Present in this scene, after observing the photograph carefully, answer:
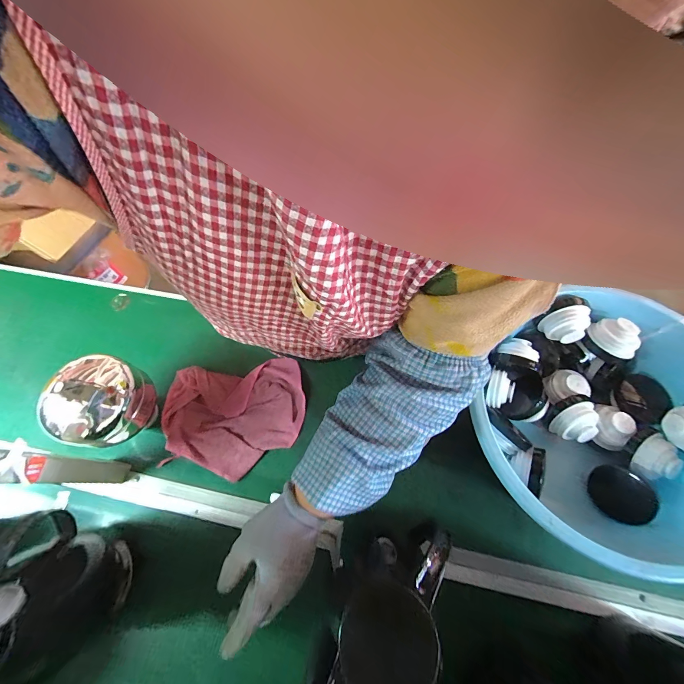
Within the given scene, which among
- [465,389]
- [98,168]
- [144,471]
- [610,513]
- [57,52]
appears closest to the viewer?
[57,52]

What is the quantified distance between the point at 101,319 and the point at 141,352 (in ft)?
0.371

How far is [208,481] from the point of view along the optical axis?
0.507 m

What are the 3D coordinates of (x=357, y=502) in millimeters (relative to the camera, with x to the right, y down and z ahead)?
(16, 169, 333)

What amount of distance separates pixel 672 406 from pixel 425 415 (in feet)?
1.501

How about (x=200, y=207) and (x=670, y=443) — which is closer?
(x=200, y=207)

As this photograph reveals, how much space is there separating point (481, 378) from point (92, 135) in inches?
13.43

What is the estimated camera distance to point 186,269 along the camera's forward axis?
0.851 ft

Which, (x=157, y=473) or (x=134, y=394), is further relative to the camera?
(x=157, y=473)

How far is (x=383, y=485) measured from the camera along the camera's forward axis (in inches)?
13.76

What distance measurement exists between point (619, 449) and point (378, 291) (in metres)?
0.491

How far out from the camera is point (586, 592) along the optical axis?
46.8 cm

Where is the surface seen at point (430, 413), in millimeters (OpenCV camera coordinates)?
(90, 73, 324)

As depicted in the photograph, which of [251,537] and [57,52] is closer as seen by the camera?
[57,52]

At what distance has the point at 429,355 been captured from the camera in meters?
0.307

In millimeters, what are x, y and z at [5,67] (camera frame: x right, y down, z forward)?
(-148, -120, 139)

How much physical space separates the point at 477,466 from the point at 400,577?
12.74 inches

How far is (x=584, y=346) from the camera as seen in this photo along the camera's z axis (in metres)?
0.501

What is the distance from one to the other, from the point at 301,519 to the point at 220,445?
0.799ft

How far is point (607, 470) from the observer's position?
0.492 m

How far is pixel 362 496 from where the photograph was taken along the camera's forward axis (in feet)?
1.090

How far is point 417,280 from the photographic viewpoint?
246mm

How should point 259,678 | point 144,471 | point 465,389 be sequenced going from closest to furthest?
point 465,389 < point 259,678 < point 144,471
